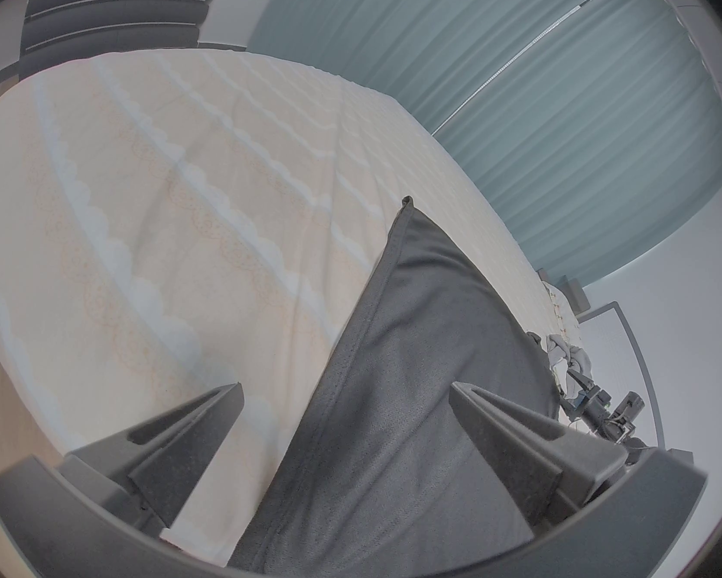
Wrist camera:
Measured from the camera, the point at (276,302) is 5 inches away.
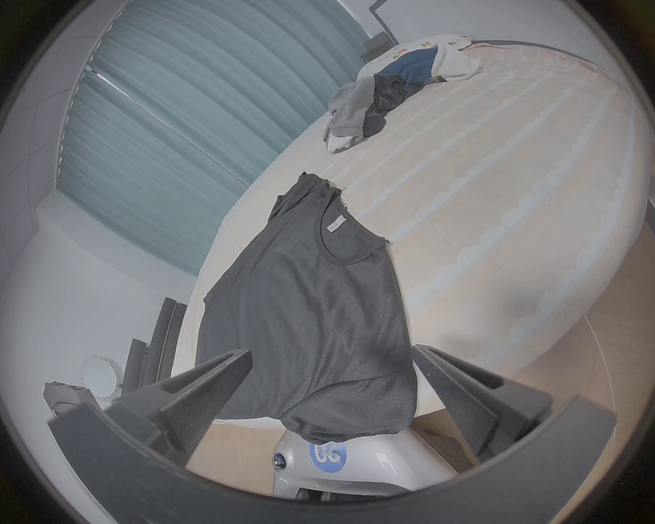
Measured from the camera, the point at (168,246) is 70 inches away.
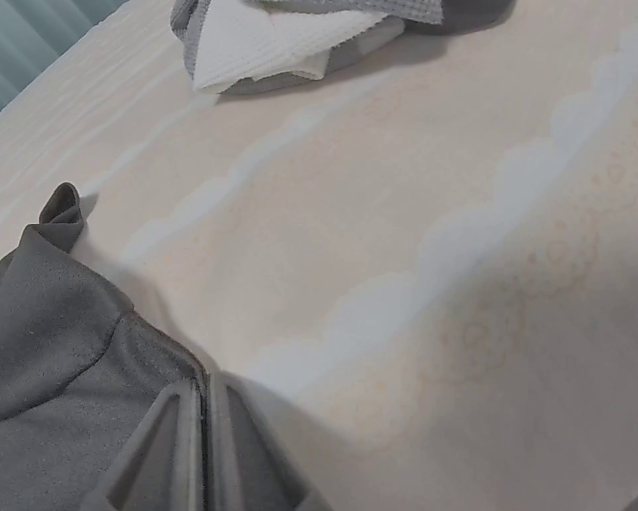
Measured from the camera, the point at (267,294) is 4 inches away.
